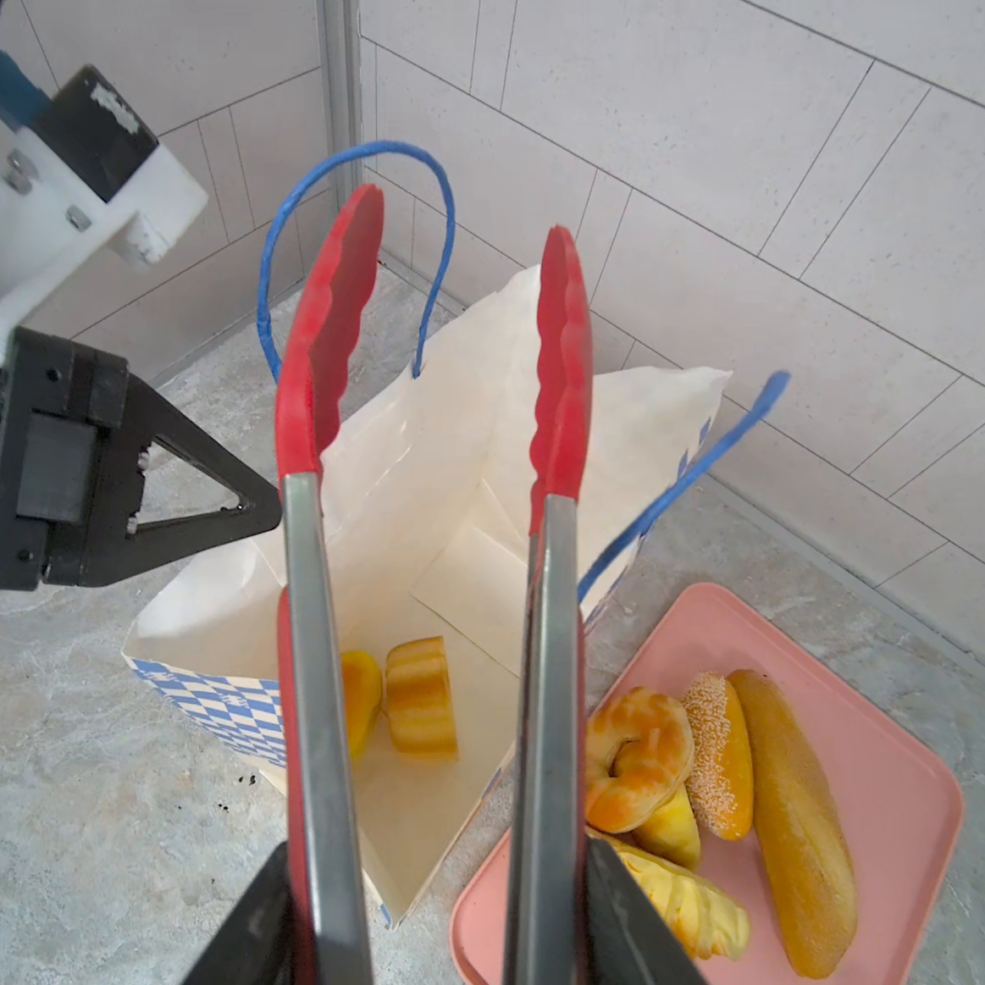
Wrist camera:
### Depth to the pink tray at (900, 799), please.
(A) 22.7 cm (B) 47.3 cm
(B) 47.3 cm

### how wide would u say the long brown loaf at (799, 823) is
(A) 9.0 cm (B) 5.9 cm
(B) 5.9 cm

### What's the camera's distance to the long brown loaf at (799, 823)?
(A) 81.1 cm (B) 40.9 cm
(B) 40.9 cm

